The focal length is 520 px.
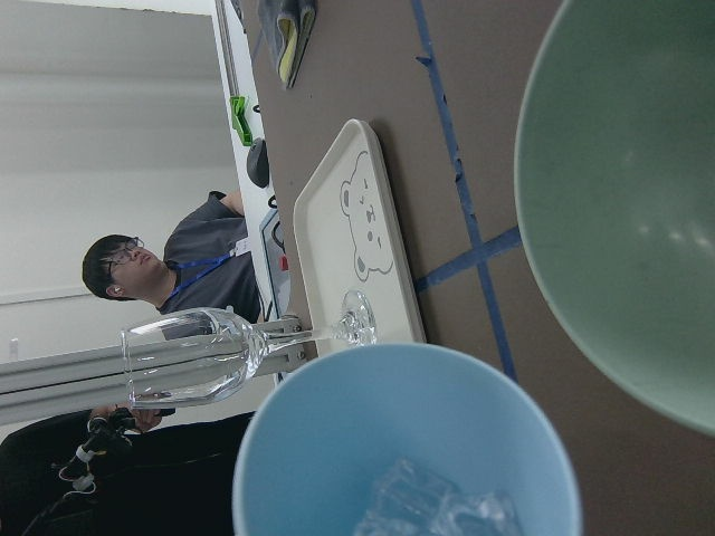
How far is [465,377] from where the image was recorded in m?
0.187

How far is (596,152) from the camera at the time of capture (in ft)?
0.599

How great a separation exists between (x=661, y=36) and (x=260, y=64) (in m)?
0.612

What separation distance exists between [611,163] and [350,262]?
31.5 centimetres

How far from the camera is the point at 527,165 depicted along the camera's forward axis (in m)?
0.181

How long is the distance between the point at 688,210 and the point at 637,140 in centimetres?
3.0

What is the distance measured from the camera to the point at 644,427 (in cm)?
21.6

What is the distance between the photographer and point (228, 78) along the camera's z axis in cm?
132.4

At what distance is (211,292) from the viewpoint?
5.316 feet

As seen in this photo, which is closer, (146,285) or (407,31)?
(407,31)

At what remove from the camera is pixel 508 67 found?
0.264m

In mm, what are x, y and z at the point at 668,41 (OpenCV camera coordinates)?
(98, -73, 163)

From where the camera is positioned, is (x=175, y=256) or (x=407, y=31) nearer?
(x=407, y=31)

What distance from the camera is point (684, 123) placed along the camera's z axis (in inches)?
6.88

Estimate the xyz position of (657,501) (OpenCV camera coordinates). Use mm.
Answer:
(124, 95, 214)

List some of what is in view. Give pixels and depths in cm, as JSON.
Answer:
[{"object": "cup", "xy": [403, 448], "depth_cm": 20.1}, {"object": "bowl", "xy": [627, 201], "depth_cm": 18.5}]

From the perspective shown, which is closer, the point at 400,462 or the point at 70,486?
the point at 400,462

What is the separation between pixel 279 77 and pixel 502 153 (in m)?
0.427
